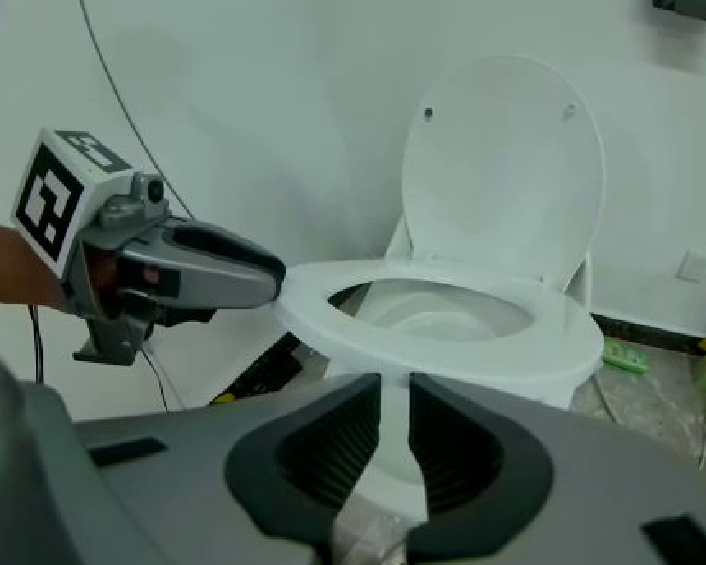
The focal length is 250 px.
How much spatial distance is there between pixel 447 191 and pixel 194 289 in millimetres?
446

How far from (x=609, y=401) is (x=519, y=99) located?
84.2cm

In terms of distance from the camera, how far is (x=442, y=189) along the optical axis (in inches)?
17.56

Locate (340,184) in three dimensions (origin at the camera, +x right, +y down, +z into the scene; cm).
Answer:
(-6.0, -41.0, 100.6)

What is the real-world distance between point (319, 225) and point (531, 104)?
2.749ft

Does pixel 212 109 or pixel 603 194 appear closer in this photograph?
pixel 603 194

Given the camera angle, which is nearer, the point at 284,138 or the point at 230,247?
the point at 230,247

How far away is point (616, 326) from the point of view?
0.556 m

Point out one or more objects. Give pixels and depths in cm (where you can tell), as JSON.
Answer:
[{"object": "rounded white lid", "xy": [499, 168], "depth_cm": 35.6}, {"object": "white oval plastic toilet seat", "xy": [534, 339]}]

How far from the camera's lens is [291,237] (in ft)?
3.004

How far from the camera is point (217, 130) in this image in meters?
0.619

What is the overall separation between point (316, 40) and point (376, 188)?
631 mm

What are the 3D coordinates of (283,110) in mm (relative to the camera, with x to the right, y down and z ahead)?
(-257, -569, 729)

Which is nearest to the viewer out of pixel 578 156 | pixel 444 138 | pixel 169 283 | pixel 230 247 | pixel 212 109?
pixel 169 283

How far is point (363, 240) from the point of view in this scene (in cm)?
119.1

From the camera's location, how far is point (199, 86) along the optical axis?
1.733 feet

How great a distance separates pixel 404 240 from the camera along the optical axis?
0.544 metres

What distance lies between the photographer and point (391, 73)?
0.621m
